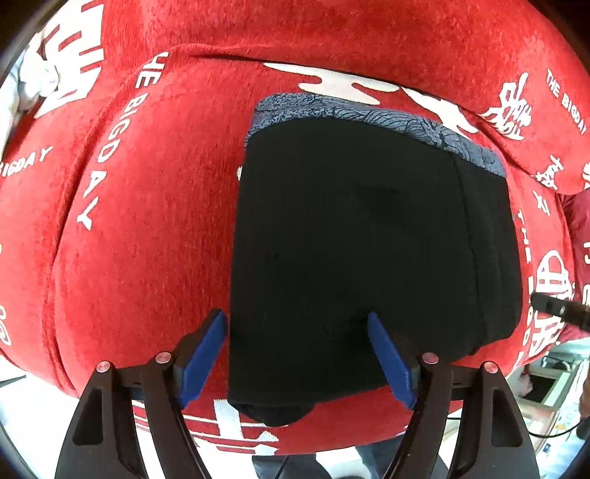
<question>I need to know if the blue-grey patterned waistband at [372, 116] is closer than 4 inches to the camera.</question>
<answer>no</answer>
